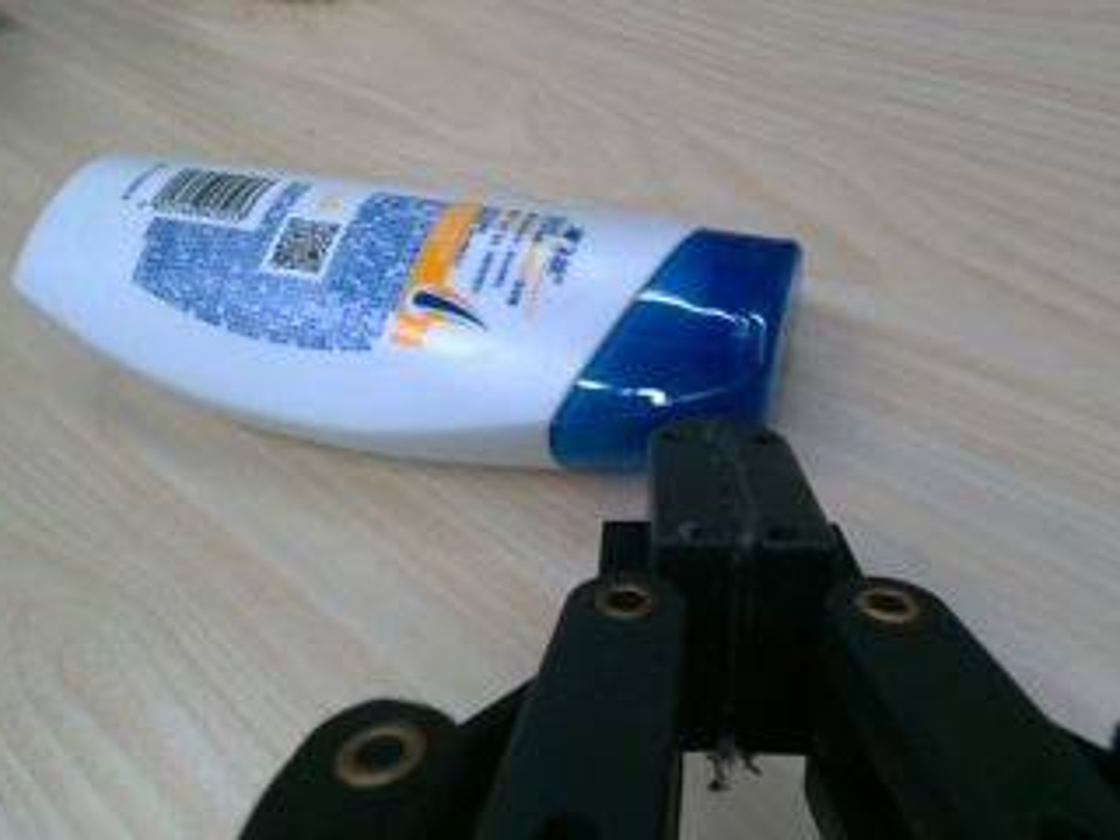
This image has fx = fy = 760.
Suppose the robot wants the bottle at (351,299) dead centre in its view. Should it rotate the camera left or right?
[a] right
[b] left
Answer: b
For an arm entering from the right edge of the camera's view, which of the blue cap at (684,351) or the bottle at (351,299) is first in line?
[a] the blue cap
[b] the bottle
Answer: a
